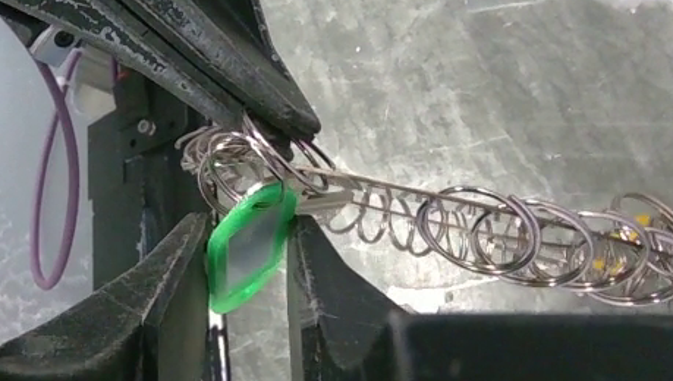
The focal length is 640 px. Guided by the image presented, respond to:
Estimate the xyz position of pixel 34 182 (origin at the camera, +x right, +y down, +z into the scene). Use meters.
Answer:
(-0.261, -0.007, 0.527)

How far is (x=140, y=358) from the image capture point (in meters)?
0.066

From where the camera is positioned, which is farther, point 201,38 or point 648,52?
point 648,52

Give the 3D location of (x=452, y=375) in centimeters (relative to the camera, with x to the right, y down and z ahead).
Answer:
(0.6, 0.9, 3.3)

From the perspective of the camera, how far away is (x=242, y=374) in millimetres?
376

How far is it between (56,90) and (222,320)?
0.211m

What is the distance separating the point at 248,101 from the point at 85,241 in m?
0.390

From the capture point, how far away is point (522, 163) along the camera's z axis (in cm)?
31.7

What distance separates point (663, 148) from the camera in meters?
0.286

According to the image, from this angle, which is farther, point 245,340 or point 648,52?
point 245,340

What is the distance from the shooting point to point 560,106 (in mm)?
313

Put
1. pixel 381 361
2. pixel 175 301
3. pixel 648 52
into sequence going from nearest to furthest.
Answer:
pixel 381 361
pixel 175 301
pixel 648 52

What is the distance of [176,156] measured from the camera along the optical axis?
44.1cm

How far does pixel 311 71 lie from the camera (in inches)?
15.69

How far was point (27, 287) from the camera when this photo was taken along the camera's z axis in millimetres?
501

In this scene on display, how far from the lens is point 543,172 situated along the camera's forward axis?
12.24 inches

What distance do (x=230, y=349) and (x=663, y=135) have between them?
25.6 cm

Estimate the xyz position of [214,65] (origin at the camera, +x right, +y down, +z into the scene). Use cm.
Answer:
(-2.5, -2.6, 12.7)

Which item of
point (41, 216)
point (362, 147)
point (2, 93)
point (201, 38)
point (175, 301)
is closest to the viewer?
point (175, 301)

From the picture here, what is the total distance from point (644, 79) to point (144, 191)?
0.319 m

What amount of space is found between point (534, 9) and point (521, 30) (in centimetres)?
1.2

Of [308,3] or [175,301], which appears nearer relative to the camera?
[175,301]

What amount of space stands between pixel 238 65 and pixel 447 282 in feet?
0.723
